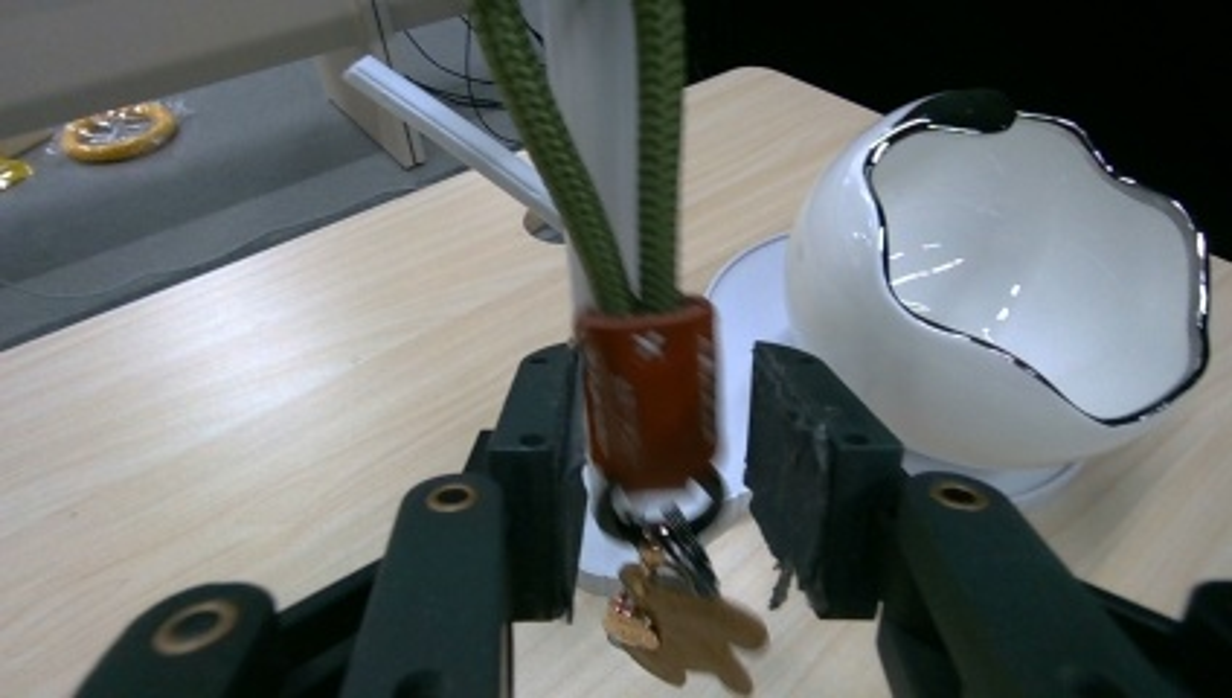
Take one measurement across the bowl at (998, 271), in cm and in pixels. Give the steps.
Real size ~ 12.1 cm
Edges: (849, 144), (1147, 425)
Apparent size = sqrt((1147 - 849)**2 + (425 - 144)**2) = 410 px
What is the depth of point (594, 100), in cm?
9.1
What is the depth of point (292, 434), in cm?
26.5
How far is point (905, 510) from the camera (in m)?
0.069
